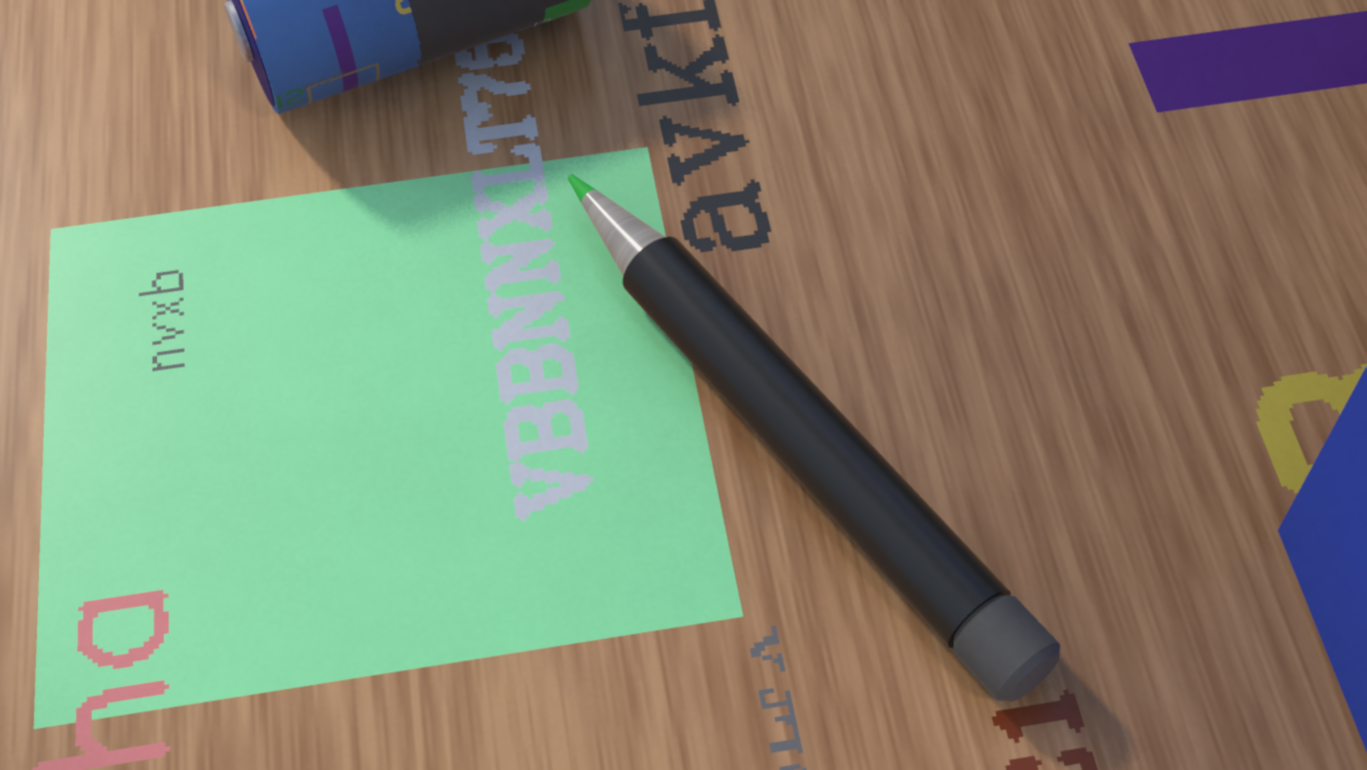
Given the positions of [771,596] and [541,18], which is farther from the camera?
[541,18]

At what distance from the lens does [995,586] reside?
0.706ft

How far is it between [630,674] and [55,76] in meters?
0.13

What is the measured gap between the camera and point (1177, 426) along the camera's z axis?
23.8 cm

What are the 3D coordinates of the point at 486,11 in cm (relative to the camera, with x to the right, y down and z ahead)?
(-2.9, -5.4, 26.3)

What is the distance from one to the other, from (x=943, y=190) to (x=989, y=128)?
0.046ft

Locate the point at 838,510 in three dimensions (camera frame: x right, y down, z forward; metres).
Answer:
(0.019, 0.016, 0.224)

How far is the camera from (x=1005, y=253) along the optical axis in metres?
0.25

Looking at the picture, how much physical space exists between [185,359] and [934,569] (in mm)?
106

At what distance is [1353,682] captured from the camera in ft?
0.70

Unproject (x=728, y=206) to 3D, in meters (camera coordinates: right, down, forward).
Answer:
(0.007, -0.026, 0.260)

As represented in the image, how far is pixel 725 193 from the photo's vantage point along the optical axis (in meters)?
0.26

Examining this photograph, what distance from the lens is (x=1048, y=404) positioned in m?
0.24

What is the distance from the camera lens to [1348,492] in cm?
20.6

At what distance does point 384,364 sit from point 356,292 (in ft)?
0.04

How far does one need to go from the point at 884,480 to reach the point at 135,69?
0.444ft

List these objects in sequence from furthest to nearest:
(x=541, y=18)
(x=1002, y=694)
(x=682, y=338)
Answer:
1. (x=541, y=18)
2. (x=682, y=338)
3. (x=1002, y=694)

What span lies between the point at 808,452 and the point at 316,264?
0.08 m

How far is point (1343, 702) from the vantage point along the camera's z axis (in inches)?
8.53

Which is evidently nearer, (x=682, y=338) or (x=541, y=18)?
(x=682, y=338)

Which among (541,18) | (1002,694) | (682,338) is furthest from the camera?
(541,18)

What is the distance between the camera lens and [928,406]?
0.24 m
